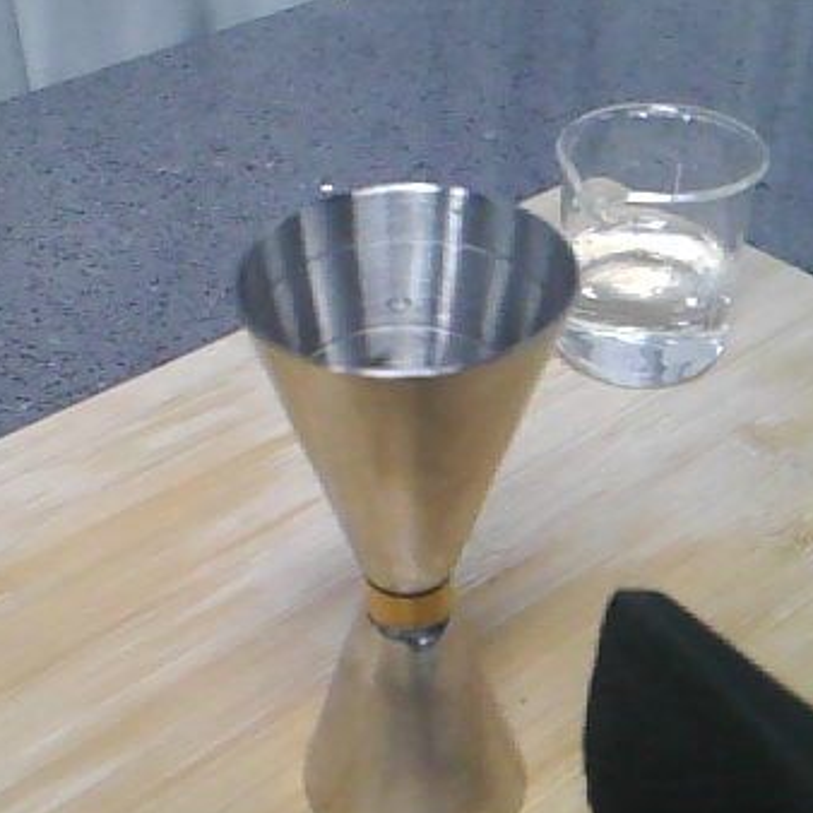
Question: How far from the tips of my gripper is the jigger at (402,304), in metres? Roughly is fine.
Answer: 0.08

